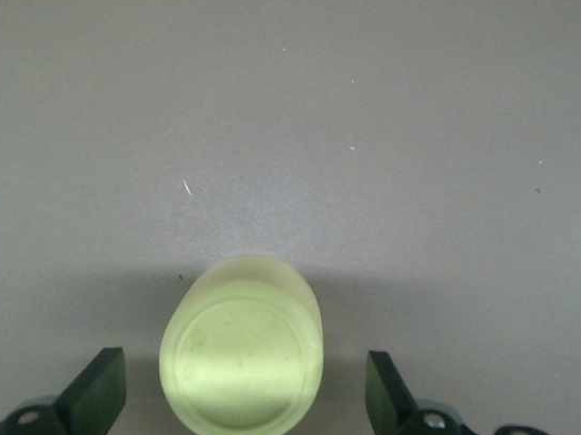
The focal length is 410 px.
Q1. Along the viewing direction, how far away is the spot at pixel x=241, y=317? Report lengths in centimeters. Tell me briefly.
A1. The distance between the lens and the spot at pixel x=241, y=317 is 13 cm.

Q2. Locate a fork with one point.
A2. I can't find the fork in this picture.

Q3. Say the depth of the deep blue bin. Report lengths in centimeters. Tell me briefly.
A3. I don't see a deep blue bin.

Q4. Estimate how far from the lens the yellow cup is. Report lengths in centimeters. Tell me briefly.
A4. Measured from the camera, the yellow cup is 13 cm away.

